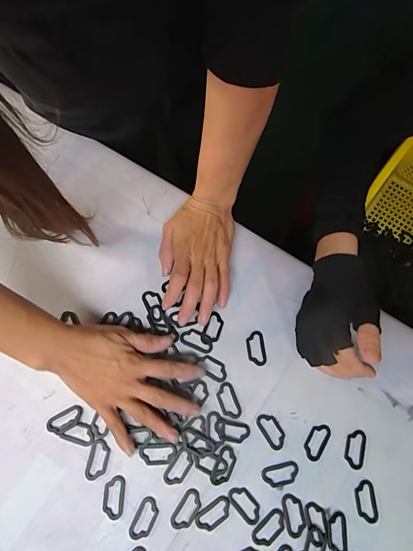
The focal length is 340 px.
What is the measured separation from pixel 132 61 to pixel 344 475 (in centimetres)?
47.7

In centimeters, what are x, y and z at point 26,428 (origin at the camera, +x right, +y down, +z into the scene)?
(-19.3, 16.4, 36.3)

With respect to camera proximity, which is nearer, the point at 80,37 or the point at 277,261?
the point at 80,37

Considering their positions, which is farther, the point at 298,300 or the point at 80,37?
the point at 298,300

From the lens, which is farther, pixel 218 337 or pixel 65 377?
pixel 218 337

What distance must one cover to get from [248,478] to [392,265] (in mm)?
373

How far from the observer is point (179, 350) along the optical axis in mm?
387

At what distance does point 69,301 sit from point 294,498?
1.077 ft

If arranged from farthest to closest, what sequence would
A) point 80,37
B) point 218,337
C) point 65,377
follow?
point 218,337
point 65,377
point 80,37

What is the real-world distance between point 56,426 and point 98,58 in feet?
1.227

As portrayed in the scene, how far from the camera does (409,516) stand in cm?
34.9

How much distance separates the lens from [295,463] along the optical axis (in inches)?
14.21

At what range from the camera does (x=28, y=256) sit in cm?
41.5

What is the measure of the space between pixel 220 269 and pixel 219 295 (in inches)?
1.24

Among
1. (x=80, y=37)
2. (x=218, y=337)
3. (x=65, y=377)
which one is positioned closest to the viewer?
(x=80, y=37)

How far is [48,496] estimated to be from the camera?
1.137ft

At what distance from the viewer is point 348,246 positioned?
15.15 inches

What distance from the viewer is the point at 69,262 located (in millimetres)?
414

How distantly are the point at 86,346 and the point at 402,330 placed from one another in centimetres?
35.8

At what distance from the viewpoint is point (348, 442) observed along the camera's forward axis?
36.8cm

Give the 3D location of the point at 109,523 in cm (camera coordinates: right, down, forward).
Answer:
(-9.8, 25.0, 34.0)

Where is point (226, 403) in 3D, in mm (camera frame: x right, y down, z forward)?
(22, 142, 374)

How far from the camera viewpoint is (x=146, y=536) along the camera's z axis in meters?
0.339
